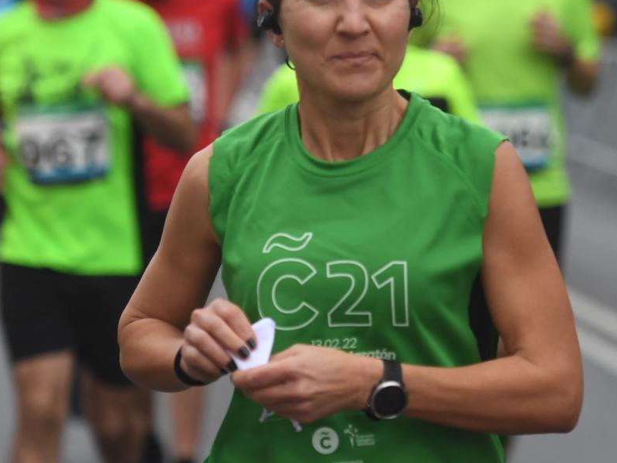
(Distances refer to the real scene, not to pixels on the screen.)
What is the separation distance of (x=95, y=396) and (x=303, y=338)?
762cm

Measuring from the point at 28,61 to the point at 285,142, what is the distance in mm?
7138

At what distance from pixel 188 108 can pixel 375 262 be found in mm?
7688

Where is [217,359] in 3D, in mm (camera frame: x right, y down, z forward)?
(-126, 177, 6305)

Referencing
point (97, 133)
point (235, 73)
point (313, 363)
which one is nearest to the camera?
point (313, 363)

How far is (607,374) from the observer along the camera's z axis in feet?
69.0

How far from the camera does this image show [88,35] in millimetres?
13979

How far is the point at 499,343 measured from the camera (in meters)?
6.85

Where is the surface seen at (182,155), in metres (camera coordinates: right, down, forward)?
(-0.42, -0.25, 15.03)

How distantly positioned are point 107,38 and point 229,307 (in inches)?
304

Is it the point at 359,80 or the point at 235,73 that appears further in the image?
the point at 235,73

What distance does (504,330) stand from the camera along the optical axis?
666 cm

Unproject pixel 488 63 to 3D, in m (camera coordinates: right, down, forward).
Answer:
(0.62, -0.58, 15.59)

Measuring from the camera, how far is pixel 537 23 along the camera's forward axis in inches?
609

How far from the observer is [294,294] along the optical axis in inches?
259

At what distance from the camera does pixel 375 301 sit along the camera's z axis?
6.55 metres

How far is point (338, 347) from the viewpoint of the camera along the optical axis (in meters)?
6.59

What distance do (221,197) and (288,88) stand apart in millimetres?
5535

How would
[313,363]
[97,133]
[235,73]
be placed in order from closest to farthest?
[313,363] < [97,133] < [235,73]

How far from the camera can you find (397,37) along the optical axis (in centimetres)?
680

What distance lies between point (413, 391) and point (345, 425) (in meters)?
0.25

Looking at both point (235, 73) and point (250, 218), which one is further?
point (235, 73)

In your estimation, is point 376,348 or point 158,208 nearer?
point 376,348
